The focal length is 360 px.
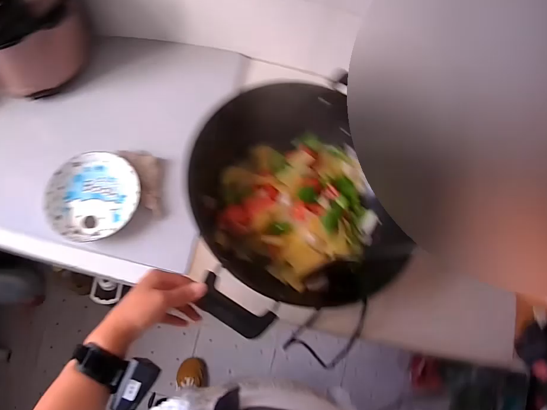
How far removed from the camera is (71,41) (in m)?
0.63

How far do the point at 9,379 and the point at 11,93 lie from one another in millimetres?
1102

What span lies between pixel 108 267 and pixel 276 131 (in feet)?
1.32

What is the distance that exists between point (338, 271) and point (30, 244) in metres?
0.58

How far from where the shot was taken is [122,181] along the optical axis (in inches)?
25.01

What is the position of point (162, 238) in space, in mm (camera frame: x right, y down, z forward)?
(-195, 58, 618)

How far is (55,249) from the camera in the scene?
60.9cm

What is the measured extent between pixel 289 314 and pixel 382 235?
2.376 ft

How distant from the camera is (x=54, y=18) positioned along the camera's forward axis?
1.808 ft

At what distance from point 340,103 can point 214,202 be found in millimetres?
280

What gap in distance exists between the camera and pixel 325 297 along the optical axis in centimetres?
54.8

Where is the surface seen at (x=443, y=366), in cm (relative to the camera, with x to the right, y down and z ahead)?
(70.4, 58.9, 122.0)

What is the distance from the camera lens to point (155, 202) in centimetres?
64.6

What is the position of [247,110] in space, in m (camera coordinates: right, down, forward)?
(-0.041, -0.166, 0.623)

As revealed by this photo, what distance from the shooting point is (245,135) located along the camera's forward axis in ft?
2.06

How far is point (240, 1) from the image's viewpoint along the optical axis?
692 millimetres

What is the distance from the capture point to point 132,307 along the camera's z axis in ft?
1.18
